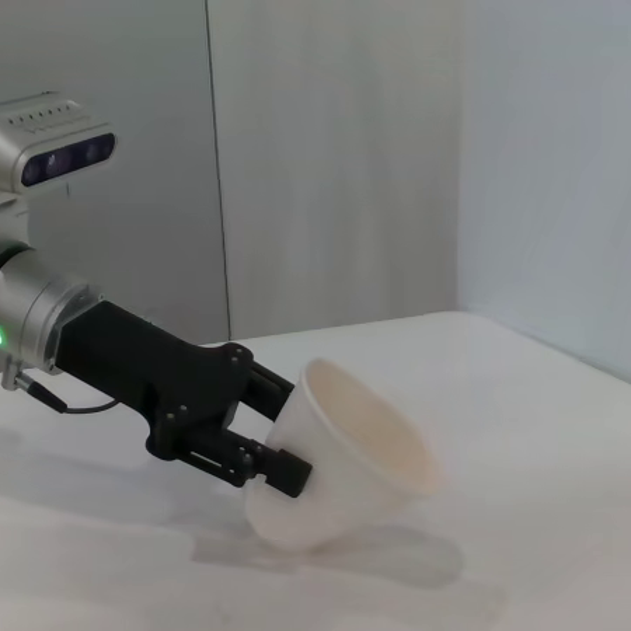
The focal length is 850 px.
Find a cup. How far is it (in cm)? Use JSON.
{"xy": [348, 462], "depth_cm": 38.5}
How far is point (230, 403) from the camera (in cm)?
40.1
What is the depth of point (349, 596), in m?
0.408
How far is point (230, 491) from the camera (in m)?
0.511
